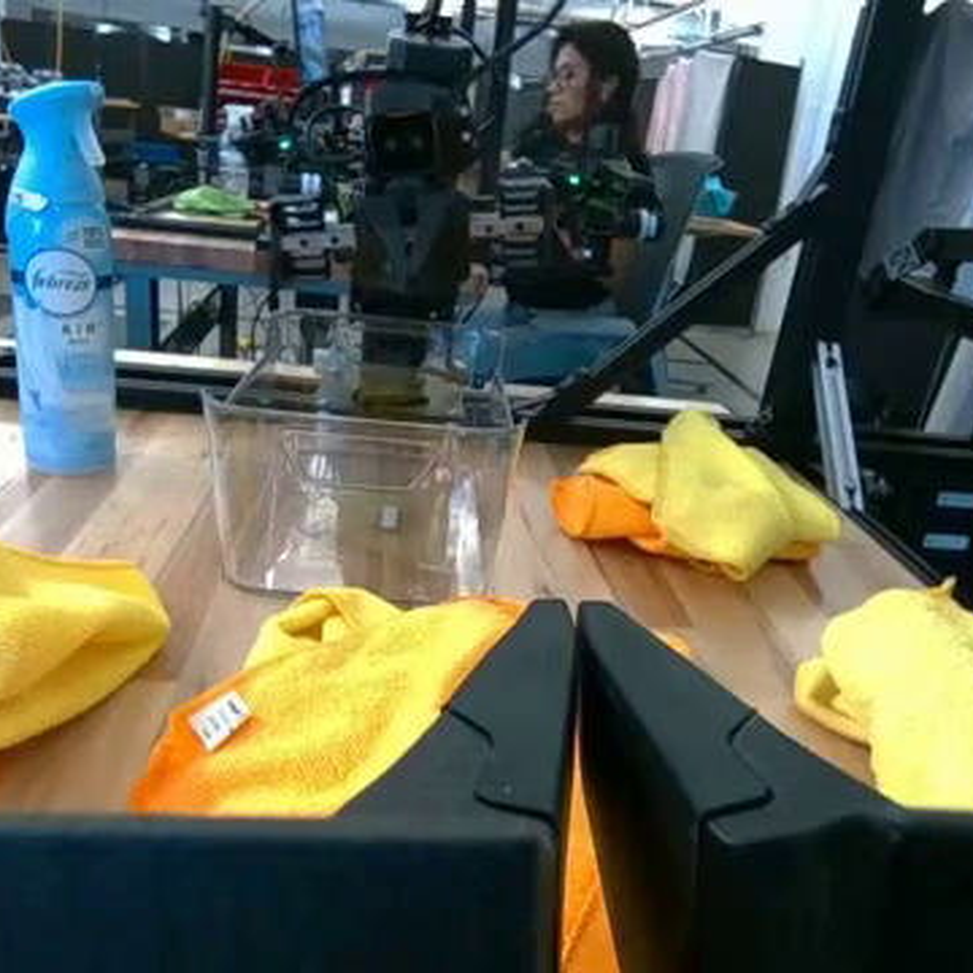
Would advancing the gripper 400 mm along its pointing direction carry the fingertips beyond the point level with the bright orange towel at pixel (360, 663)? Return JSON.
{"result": true}
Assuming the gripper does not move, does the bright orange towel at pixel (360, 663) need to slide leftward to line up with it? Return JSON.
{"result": false}
